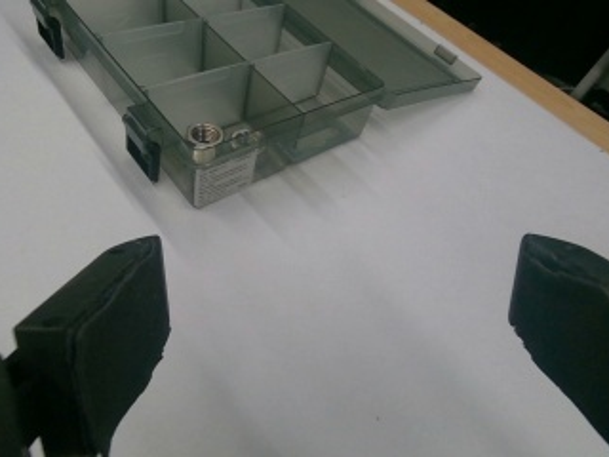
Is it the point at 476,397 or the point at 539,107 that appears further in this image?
the point at 539,107

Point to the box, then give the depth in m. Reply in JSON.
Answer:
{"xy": [214, 77], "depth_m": 0.218}

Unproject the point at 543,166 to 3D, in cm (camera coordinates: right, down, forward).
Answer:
(17.7, -4.6, 30.6)

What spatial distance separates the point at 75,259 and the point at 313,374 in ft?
0.38

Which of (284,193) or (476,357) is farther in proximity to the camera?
(284,193)

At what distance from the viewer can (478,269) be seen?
23.1 centimetres

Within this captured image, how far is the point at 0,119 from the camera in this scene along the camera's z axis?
0.22 meters

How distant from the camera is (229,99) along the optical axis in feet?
0.78

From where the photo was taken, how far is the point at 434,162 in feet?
0.92

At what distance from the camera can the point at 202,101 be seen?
0.23 meters

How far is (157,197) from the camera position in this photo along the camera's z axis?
21.1cm

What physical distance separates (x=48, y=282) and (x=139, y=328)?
12.2 centimetres

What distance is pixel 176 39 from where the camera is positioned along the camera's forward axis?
0.24 metres

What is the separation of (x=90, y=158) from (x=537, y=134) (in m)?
0.32

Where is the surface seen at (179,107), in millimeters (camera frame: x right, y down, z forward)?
(-66, -64, 217)

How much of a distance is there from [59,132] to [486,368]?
0.25 m

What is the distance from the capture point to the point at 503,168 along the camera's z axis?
294 millimetres

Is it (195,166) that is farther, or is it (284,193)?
(284,193)
